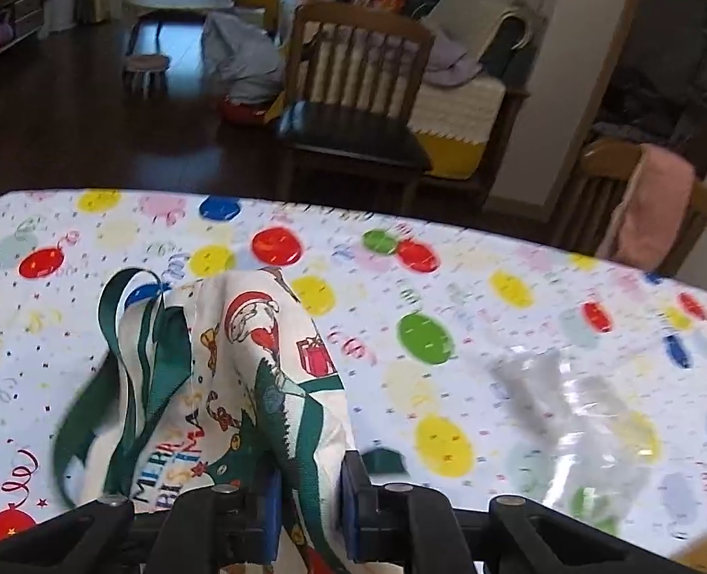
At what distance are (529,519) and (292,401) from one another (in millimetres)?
66

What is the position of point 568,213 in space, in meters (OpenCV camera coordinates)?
(0.433, -0.155, 0.971)

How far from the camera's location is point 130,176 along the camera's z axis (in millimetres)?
1863

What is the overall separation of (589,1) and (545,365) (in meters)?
1.952

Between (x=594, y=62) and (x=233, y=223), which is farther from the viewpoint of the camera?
(x=594, y=62)

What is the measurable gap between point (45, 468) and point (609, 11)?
2.240m

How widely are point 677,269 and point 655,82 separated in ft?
8.892

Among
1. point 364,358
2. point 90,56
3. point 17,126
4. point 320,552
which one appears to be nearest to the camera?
point 320,552

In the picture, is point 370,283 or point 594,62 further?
point 594,62

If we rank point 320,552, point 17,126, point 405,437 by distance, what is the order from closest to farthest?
point 320,552
point 405,437
point 17,126

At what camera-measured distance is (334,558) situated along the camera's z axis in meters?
0.114

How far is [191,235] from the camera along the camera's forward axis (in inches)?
16.75

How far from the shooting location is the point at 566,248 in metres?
1.060

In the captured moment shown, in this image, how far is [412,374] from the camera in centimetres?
35.9

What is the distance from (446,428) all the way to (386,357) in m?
0.068

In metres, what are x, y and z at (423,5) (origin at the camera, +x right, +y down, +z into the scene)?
(0.390, -1.499, 2.444)

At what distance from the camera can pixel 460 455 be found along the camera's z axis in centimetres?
31.4

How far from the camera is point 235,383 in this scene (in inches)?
5.53

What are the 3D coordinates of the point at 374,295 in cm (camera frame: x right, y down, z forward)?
(1.7, 0.7, 41.5)

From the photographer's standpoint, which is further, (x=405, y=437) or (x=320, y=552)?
(x=405, y=437)

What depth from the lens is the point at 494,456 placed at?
0.319 m

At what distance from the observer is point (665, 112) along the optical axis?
114.31 inches

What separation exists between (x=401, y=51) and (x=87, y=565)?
1748 mm
